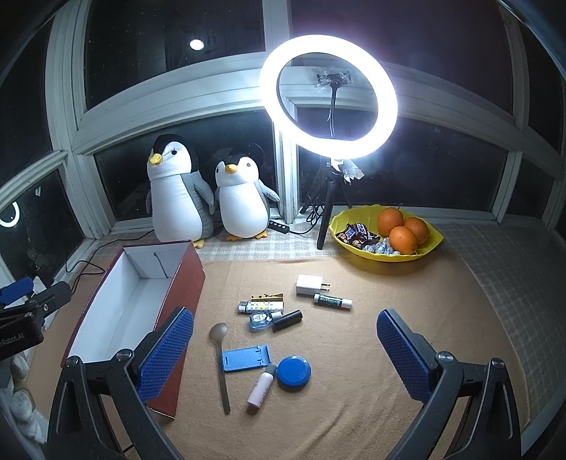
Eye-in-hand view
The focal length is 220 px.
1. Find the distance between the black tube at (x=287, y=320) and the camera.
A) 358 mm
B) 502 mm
A) 358 mm
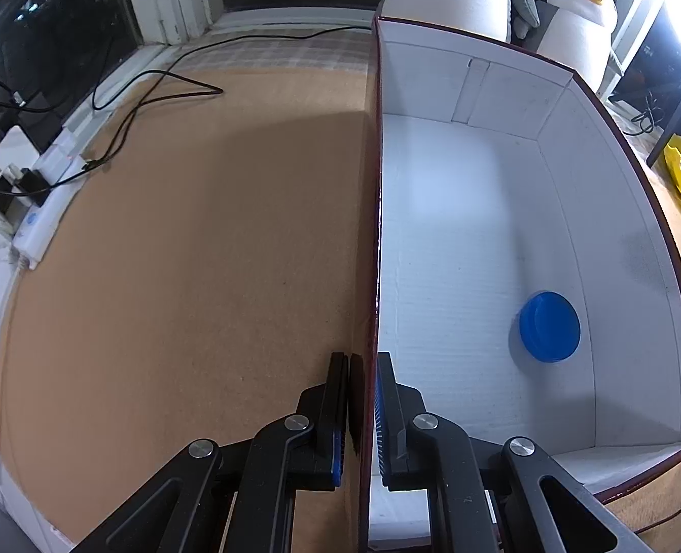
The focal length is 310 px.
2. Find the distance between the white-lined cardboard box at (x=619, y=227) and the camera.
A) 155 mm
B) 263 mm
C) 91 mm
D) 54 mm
A) 155 mm
